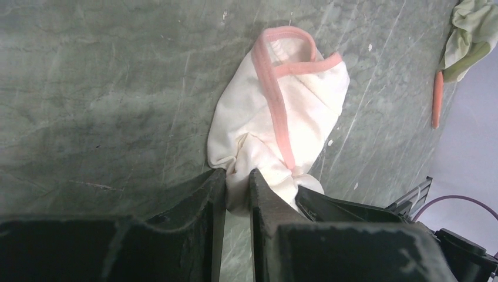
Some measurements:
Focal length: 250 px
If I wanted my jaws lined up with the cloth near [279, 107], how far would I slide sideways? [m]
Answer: right 0.024 m
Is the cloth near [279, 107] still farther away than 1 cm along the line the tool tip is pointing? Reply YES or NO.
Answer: YES
